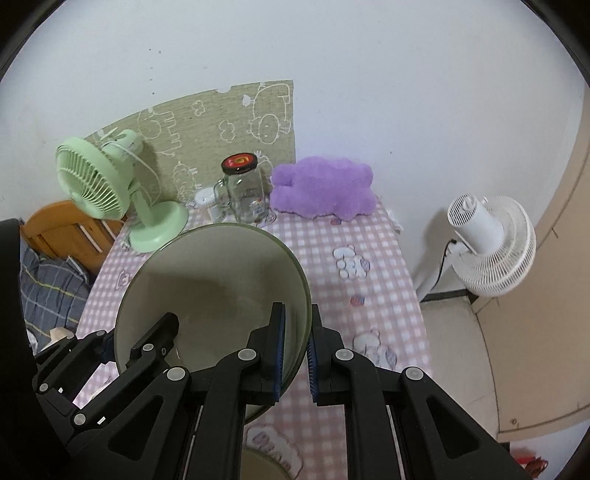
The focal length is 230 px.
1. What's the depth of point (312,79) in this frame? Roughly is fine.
35 centimeters.
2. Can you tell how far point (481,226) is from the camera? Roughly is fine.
39 centimeters.
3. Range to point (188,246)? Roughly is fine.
15 centimeters.
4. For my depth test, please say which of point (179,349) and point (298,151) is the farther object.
Point (298,151).
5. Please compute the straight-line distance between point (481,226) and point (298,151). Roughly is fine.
46 centimeters.
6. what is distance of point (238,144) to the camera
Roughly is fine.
46 centimeters.
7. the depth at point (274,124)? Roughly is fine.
43 centimeters.
